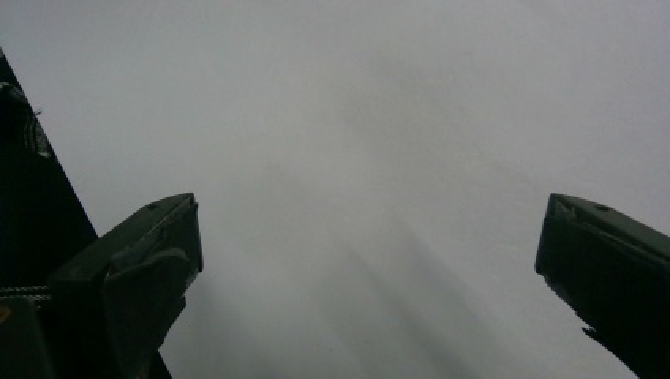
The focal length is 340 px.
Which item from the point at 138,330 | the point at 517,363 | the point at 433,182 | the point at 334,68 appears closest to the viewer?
the point at 138,330

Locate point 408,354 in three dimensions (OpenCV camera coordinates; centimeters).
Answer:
(2.7, 6.1, 12.5)

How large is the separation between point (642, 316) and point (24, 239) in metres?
0.246

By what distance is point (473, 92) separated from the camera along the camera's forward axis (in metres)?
0.167

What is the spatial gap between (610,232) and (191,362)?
0.135 m

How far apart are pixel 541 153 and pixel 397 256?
0.082 meters

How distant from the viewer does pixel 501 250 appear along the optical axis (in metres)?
0.138

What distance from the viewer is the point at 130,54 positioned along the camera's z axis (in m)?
0.182

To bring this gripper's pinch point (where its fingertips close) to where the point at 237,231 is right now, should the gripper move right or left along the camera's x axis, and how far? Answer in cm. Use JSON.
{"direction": "left", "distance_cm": 4.9}

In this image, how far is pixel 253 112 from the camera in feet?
0.545

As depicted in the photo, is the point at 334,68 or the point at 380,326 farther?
the point at 334,68

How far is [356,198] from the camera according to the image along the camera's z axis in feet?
0.487

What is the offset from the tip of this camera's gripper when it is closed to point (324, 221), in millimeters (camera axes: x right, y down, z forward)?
(-13, 7, 32)

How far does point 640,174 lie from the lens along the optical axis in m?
0.149

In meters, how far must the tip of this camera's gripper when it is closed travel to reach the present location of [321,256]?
0.037

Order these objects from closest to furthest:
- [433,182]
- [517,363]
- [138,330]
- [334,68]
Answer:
1. [138,330]
2. [517,363]
3. [433,182]
4. [334,68]

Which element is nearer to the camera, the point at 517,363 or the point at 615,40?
the point at 517,363

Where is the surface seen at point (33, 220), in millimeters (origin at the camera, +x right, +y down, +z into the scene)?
(-164, 17, 186)

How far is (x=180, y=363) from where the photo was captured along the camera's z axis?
0.414ft

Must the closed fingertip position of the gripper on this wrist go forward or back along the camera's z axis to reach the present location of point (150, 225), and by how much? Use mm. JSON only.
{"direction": "back", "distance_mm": 41}

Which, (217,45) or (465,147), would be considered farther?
(217,45)

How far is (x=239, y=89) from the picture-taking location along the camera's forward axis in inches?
6.75

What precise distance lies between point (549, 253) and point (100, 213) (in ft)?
0.551

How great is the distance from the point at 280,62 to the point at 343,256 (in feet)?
0.345

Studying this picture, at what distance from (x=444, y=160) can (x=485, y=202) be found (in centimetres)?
2.5

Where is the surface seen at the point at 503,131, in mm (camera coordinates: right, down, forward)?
(78, -27, 158)

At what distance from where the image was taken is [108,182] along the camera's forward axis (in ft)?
0.506
